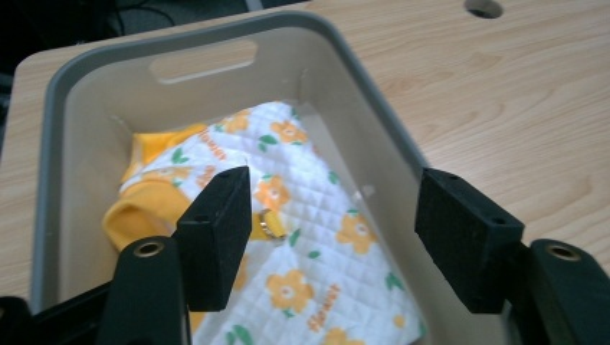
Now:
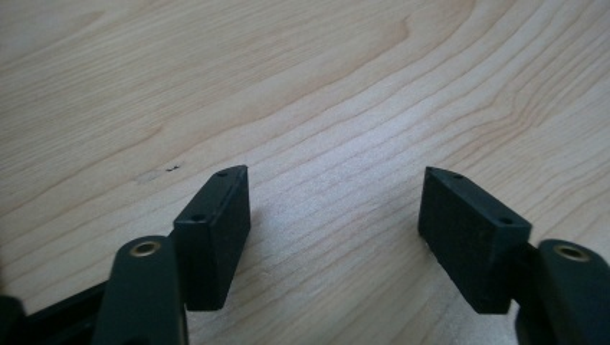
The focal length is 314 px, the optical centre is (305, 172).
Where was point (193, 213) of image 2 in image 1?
on the gripper
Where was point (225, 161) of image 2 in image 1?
hidden
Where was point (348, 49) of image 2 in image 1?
[554, 193]
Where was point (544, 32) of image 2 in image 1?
out of view
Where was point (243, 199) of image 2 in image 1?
on the gripper
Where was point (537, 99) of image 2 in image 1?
out of view
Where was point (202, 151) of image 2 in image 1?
hidden
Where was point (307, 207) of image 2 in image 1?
hidden
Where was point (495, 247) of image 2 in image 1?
on the gripper
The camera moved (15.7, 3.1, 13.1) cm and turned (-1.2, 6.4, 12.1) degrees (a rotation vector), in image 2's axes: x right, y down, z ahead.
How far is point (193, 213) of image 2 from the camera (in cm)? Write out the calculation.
Match in image 1: it moves with the camera, so can't triangulate
Depth by eye ~ 6.7 cm
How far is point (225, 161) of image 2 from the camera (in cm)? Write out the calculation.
Match in image 1: hidden, so can't triangulate
Depth by eye ~ 12.0 cm
